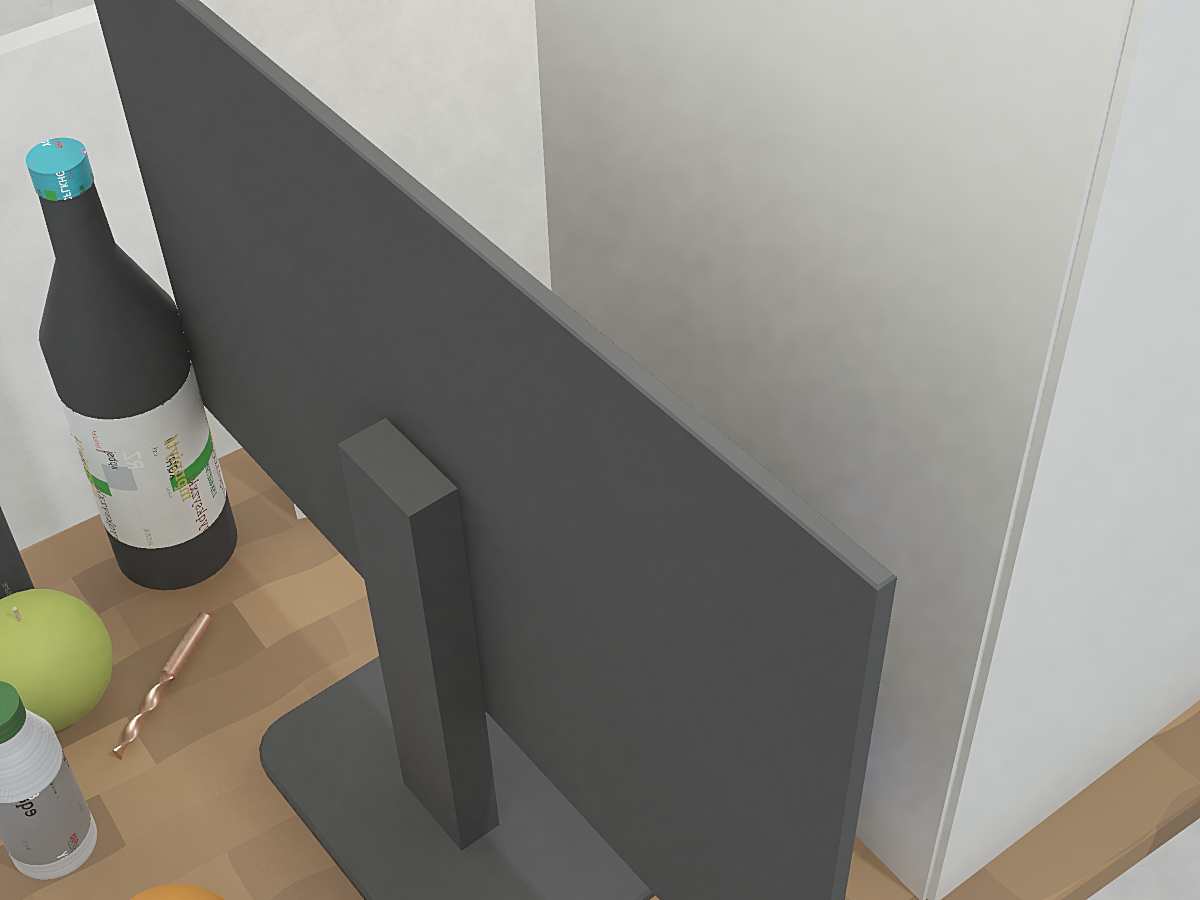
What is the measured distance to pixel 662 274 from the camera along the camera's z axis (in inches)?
32.04

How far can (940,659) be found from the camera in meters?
0.768

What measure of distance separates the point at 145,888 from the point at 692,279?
1.444 ft

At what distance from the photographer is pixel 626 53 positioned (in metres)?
0.749

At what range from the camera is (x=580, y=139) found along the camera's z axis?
2.686ft

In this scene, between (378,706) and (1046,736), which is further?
(378,706)

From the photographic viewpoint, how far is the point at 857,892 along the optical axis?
35.46 inches

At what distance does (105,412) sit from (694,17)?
42.5 cm

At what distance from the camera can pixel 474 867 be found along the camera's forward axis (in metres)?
0.905

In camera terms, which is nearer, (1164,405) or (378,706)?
(1164,405)

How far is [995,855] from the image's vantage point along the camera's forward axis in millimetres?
911

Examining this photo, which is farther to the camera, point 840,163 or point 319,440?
point 319,440

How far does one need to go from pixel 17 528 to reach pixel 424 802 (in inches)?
21.05

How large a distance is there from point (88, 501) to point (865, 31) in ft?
2.938

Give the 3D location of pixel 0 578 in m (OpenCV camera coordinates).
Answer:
(-0.345, 0.074, 0.985)

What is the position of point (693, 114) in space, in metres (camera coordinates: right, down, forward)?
(0.040, -0.143, 0.728)

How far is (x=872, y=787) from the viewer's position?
882 mm

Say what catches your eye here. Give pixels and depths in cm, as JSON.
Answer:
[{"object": "monitor", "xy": [499, 529], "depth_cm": 71.5}]
